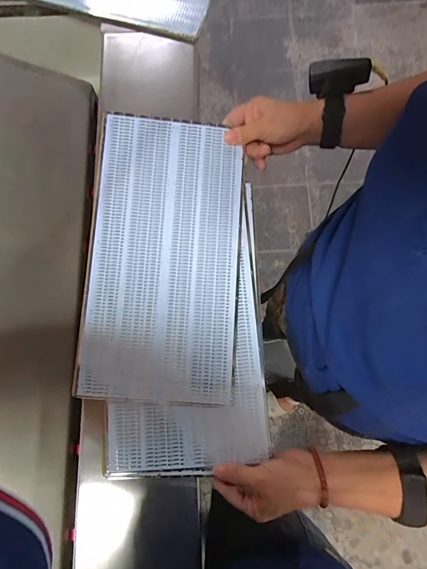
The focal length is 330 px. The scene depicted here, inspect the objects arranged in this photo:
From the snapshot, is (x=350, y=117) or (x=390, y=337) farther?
(x=350, y=117)

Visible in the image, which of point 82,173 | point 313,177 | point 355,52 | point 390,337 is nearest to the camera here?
point 390,337

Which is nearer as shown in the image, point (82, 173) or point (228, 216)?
point (228, 216)

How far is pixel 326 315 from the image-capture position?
32.3 centimetres

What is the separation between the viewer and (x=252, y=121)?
464mm

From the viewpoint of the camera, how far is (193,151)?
1.536 feet

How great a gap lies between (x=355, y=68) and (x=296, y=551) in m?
0.567

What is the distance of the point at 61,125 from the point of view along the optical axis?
1.812ft

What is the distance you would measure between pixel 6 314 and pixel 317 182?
137.0cm

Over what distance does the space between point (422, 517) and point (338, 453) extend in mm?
86

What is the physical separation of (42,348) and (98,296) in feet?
0.519

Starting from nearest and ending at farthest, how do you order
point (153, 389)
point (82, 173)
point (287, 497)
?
1. point (287, 497)
2. point (153, 389)
3. point (82, 173)

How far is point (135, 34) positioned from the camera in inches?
20.41

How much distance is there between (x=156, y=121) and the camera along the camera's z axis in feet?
1.518

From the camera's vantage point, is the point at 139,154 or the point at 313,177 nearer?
the point at 139,154

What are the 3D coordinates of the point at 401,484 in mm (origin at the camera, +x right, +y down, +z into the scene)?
(181, 195, 304)

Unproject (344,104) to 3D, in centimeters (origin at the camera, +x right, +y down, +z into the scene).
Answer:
(15.9, -21.6, 43.8)

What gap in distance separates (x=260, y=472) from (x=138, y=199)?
364mm

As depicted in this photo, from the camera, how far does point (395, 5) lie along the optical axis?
1.715 meters

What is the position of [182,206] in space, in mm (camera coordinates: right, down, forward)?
(-43, -101, 451)

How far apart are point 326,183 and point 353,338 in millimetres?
1359

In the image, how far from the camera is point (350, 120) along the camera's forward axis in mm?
445

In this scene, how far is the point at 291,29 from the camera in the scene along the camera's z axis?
1.779m
